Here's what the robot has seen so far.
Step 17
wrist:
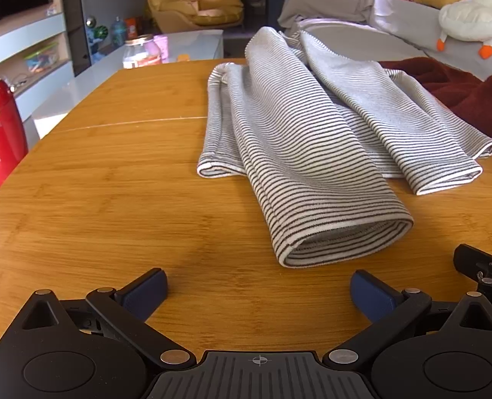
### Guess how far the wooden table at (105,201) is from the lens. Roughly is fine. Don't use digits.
Two hundred nine millimetres

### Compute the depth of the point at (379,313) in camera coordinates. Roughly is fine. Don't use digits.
One hundred three millimetres

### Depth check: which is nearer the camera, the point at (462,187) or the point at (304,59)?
The point at (462,187)

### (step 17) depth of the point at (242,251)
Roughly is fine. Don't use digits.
One hundred seventy-four millimetres

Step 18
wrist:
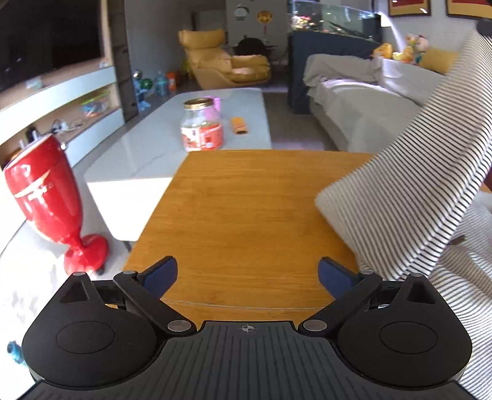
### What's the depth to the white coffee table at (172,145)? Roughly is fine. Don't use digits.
Seven hundred five millimetres

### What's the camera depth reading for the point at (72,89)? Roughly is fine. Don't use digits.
One thousand four hundred sixty-five millimetres

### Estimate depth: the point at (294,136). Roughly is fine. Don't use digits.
One thousand seven hundred thirty-seven millimetres

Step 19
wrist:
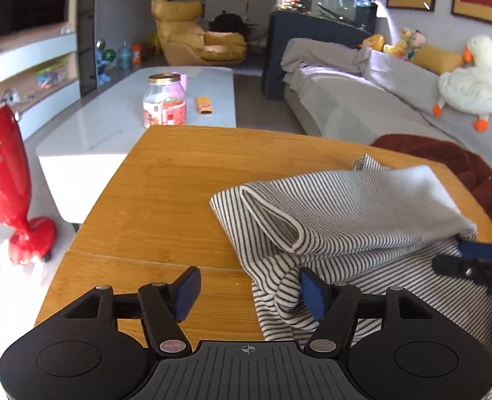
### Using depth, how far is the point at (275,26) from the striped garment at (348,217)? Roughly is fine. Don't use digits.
Two thousand two hundred seventy-nine millimetres

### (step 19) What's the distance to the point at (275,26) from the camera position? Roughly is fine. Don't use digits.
One thousand eight hundred fifty-five millimetres

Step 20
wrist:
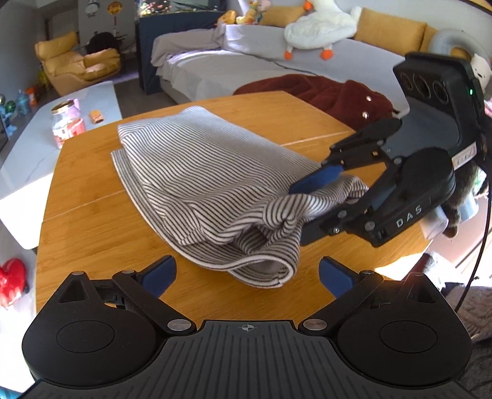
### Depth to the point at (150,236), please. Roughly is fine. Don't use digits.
Two hundred twenty-five millimetres

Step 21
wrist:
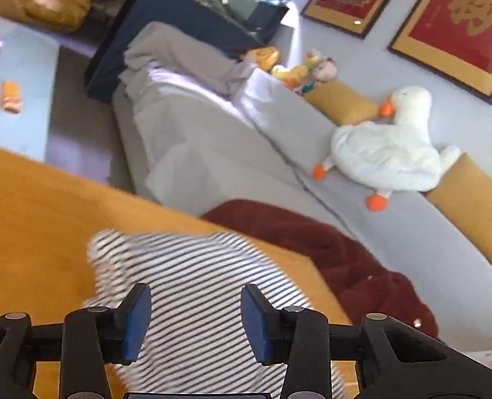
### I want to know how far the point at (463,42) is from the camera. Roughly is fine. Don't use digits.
One thousand four hundred twenty-eight millimetres

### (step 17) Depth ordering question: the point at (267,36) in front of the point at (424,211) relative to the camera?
No

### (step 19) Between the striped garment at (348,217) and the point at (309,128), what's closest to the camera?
The striped garment at (348,217)

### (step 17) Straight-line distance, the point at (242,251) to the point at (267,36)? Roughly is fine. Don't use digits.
Two hundred eighty-six millimetres

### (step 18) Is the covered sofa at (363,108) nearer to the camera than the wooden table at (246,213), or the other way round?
The wooden table

